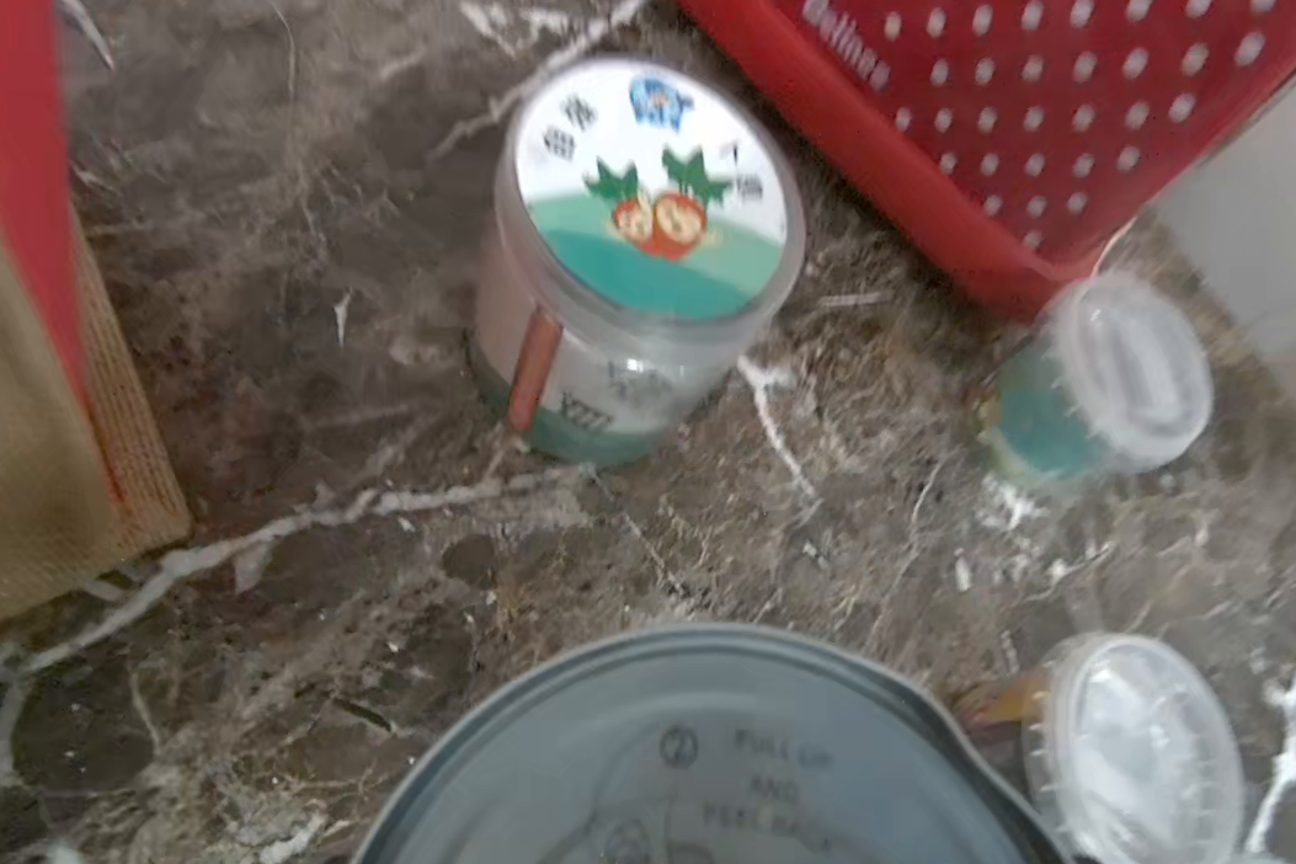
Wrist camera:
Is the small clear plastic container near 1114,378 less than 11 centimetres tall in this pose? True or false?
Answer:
true
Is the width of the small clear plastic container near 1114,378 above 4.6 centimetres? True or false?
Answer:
true
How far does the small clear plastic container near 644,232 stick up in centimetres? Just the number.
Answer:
8.7
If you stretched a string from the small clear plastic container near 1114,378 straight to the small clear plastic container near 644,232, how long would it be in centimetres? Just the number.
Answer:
19.0
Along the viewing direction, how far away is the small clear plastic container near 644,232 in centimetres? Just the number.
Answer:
21.1
